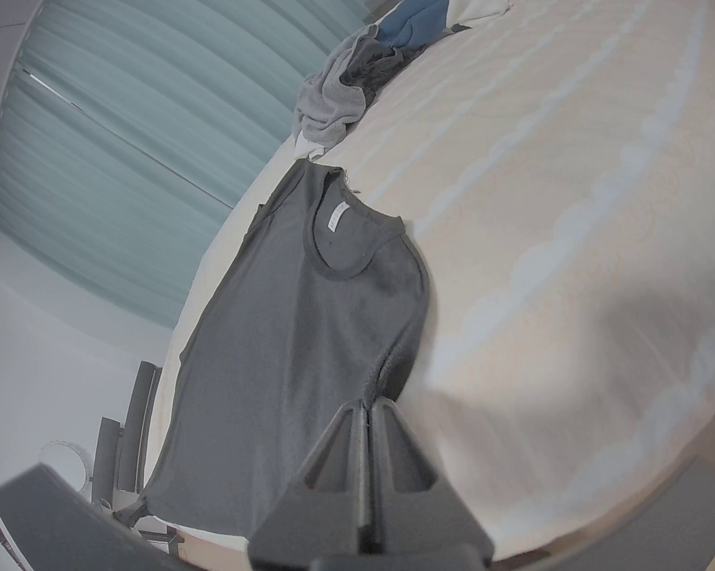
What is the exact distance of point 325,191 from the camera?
0.925 feet

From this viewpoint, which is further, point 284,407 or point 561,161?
point 284,407

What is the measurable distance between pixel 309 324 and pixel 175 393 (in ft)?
1.648

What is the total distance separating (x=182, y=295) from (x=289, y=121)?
180.5cm

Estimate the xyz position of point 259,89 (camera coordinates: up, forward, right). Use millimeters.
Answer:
(1165, 1085, -595)

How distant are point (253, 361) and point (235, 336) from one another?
0.268 feet

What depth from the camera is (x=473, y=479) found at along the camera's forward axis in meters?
0.069

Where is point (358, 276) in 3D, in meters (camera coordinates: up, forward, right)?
(0.006, 0.159, 0.001)

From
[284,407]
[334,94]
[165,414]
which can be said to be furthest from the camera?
[165,414]

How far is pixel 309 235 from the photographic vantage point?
247 mm

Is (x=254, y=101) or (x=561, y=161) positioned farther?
(x=254, y=101)

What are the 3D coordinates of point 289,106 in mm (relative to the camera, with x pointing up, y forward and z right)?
(1097, 1197, -420)

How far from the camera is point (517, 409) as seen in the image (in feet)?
0.235

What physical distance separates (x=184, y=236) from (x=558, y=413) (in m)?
2.109

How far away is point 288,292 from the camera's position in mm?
225

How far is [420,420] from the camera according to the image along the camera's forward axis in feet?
0.316

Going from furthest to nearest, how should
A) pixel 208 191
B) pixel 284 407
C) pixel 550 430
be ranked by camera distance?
pixel 208 191, pixel 284 407, pixel 550 430

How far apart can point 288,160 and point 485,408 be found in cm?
74.4

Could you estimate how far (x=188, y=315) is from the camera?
795 millimetres

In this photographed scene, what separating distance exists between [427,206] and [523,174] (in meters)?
0.065

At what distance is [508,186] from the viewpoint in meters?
0.111

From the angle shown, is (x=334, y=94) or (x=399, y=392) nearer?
(x=399, y=392)

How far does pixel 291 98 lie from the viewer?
1170mm
